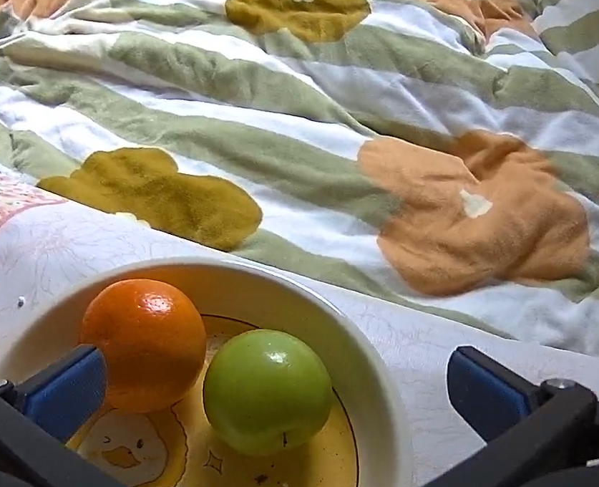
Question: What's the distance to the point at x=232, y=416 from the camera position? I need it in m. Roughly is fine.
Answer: The point at x=232, y=416 sits about 0.21 m away.

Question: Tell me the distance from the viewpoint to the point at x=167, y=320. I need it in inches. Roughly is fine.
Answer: Its depth is about 9 in.

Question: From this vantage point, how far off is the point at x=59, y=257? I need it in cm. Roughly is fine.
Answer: 31 cm.

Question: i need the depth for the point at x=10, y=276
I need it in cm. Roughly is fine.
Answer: It's about 30 cm away.

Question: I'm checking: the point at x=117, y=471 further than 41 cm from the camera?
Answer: No

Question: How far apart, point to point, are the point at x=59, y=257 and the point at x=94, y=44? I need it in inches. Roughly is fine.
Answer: It comes to 23 in.

